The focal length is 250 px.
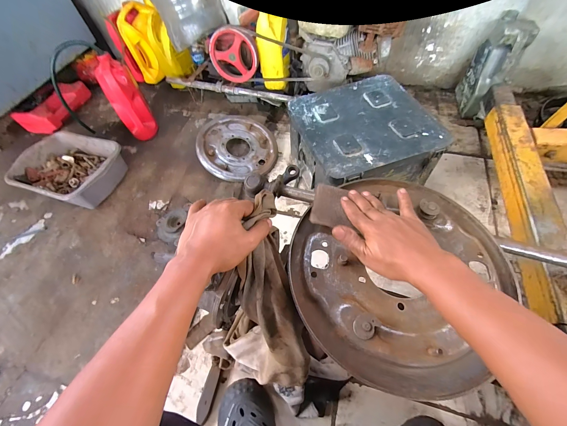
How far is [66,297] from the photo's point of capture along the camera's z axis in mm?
707

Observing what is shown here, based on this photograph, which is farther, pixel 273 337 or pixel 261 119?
pixel 261 119

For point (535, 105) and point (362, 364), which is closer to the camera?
point (362, 364)

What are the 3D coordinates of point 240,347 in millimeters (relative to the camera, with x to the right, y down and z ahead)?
(-87, 276, 517)

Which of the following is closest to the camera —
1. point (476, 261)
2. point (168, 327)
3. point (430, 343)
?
point (168, 327)

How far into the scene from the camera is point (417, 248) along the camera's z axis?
0.971 feet

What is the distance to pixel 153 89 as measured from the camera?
1153 mm

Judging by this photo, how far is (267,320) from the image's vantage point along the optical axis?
0.378 m

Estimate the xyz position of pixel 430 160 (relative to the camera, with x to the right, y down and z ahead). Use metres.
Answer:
(0.403, -0.144, 0.692)

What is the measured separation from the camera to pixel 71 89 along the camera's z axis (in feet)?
3.474

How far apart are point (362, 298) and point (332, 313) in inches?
1.78

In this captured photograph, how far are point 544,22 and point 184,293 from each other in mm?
1335

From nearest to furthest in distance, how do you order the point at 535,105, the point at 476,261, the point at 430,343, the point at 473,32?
the point at 430,343
the point at 476,261
the point at 473,32
the point at 535,105

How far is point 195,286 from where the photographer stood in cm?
27.2

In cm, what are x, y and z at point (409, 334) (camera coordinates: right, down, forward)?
(15.5, 14.9, 31.1)

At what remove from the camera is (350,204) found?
1.290 ft

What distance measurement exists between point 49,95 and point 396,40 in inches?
54.08

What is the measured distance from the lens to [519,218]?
63.4 centimetres

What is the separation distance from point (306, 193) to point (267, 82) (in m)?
0.719

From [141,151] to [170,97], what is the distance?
1.021 feet

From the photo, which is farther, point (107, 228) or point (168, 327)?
point (107, 228)

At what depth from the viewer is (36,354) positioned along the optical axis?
25.28 inches

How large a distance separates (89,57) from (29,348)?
1108 millimetres
